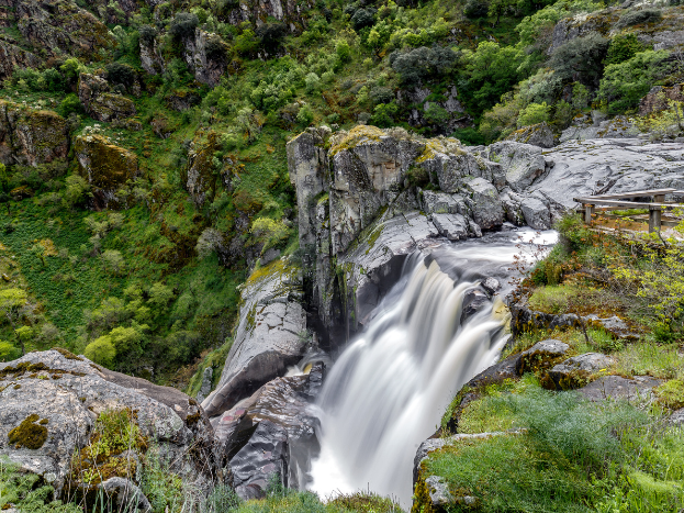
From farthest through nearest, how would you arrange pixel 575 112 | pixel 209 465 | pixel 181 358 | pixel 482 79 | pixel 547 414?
1. pixel 482 79
2. pixel 181 358
3. pixel 575 112
4. pixel 209 465
5. pixel 547 414

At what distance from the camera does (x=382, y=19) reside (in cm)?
4653

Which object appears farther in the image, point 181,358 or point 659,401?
point 181,358

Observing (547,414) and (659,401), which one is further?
(659,401)

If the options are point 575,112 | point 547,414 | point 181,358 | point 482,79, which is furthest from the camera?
point 482,79

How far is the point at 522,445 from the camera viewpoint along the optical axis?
3687mm

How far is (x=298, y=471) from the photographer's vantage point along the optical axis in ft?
36.3

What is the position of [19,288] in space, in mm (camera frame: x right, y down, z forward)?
(-33765, 3309, 33584)

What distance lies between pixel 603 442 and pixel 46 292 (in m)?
46.1

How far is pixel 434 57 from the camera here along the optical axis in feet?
123

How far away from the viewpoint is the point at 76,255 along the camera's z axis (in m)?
37.5

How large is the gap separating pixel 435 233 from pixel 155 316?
2962 cm

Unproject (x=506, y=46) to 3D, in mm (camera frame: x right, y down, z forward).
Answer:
(18364, -23491, 37926)

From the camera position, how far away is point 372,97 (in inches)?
1494

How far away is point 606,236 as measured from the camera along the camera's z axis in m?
8.81

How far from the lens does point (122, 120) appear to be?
45.9 meters

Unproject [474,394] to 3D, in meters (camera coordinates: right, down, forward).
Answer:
(2.61, 2.72, 6.66)

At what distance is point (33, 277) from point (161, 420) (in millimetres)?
42103

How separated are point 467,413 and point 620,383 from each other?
234 cm

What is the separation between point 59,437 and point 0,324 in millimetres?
39336

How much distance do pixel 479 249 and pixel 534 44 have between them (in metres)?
31.0

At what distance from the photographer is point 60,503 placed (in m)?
3.89

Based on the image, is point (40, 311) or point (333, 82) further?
point (333, 82)
